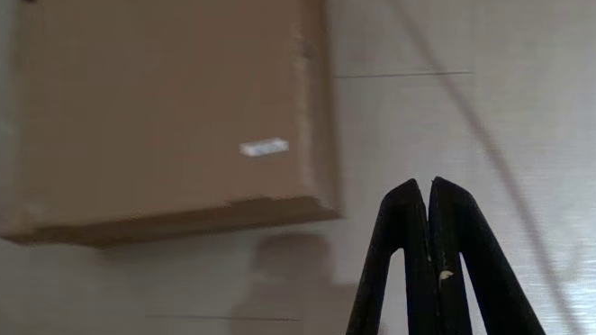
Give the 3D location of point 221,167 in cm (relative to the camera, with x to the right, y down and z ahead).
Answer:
(-7.3, 0.1, 58.2)

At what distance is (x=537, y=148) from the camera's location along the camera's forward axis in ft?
2.092

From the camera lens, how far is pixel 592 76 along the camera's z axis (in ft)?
2.077

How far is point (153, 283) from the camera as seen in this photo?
0.750m

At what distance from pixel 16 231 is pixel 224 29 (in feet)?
0.975

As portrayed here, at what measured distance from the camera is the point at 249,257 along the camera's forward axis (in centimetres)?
71.8

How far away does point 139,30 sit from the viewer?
65.6 cm

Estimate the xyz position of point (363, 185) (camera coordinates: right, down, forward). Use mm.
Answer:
(79, 21, 692)

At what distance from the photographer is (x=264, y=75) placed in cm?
59.6

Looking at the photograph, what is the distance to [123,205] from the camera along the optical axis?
0.603 m

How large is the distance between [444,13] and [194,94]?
312mm

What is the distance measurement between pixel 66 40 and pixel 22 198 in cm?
17.6

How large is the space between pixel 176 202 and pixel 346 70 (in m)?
0.271

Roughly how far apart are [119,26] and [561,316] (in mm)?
573

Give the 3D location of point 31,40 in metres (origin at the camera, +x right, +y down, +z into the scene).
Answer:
(-0.289, -0.138, 0.695)

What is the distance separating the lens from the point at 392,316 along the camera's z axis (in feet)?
2.137

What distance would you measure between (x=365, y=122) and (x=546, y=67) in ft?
0.726

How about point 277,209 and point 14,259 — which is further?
point 14,259

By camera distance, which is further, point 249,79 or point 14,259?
point 14,259

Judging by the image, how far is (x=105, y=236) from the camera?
0.670m
